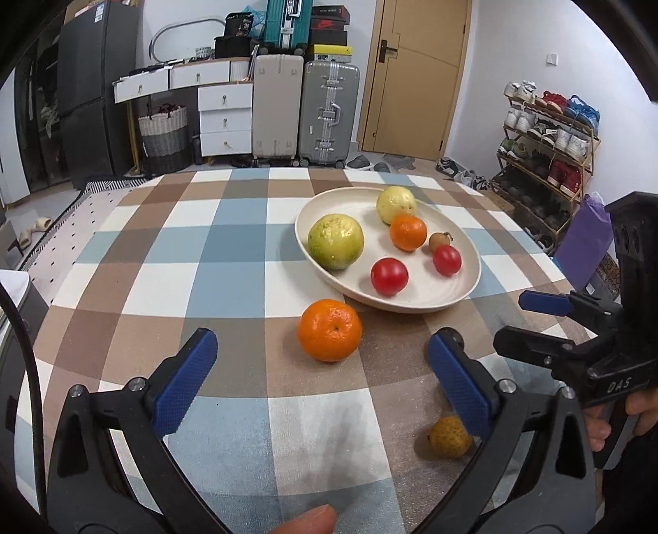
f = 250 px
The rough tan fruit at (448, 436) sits 0.117 metres from the camera.
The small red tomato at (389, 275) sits 0.221 metres from the camera.
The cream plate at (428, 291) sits 0.252 metres from the camera.
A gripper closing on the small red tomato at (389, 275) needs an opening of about 0.035 metres.
